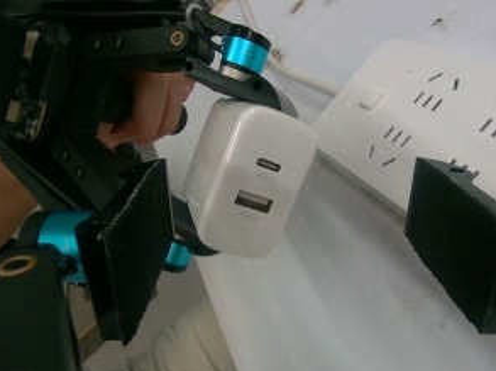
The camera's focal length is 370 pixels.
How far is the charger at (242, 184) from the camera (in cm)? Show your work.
Physical size ~ 4.8 cm
Opposite edges: (219, 249), (270, 109)
Size in the image = sqrt((270 - 219)**2 + (249 - 109)**2) = 149 px
Distance = focal length * physical size / size in the image = 370 * 4.8 / 149 = 11.9 cm
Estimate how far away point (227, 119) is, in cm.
11.9
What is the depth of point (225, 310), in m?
0.27
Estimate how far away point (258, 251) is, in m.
0.12
